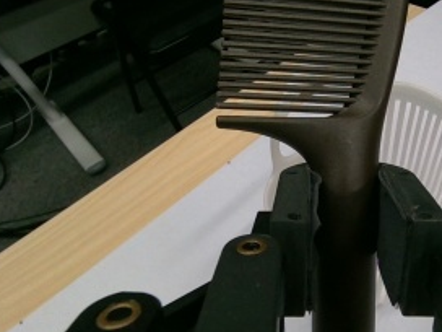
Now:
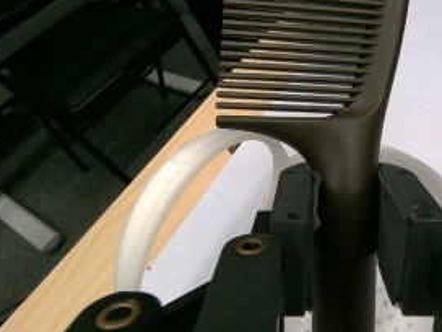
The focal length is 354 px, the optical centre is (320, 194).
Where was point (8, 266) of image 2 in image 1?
[54, 176]
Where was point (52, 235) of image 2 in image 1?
[98, 159]
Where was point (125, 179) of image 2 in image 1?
[177, 126]
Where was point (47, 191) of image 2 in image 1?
[101, 121]
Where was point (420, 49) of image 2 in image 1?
out of view
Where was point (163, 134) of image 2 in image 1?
[215, 96]
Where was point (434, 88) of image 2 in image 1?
out of view
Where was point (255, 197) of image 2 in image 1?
hidden
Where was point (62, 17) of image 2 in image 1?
out of view
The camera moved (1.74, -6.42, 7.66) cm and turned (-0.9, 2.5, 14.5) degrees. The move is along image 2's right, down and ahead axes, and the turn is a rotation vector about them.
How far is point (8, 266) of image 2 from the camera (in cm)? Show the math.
Same point in image 1: (54, 176)
Lens distortion: small
With the camera's turn undone = (54, 176) rotated by (0.9, -2.5, -14.5) degrees = (33, 241)
Shift in x = 33 − 8 = 25 px
Pixels from centre = 33 − 320 = -287 px
Depth = (focal length × move right − pixels from centre × move ahead) / shift = (354 × 1.74 − (-287) × 7.66) / 25 = (615.96 − (-2198.42)) / 25 = 2814.38 / 25 = 112.6 cm
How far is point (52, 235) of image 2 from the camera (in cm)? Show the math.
Same point in image 1: (98, 159)
Lens distortion: small
With the camera's turn undone = (98, 159) rotated by (0.9, -2.5, -14.5) degrees = (73, 213)
Shift in y = 213 − 235 = -22 px
Pixels from centre = 213 − 194 = 19 px
Depth = (focal length × move down − pixels from centre × move ahead) / shift = (354 × (-6.42) − 19 × 7.66) / (-22) = (-2272.68 − 145.54) / (-22) = -2418.22 / (-22) = 109.9 cm
